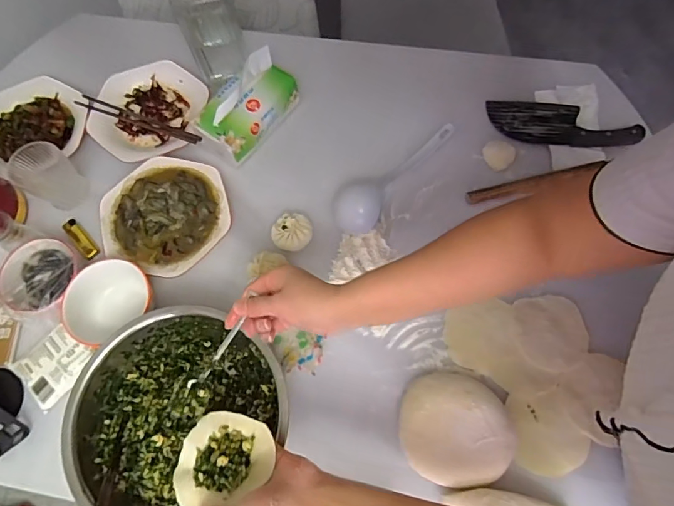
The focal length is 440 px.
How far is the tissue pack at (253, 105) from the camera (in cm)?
74.1
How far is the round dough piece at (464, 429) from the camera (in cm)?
56.8
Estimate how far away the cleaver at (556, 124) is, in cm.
75.7
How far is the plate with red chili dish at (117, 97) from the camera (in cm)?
78.5
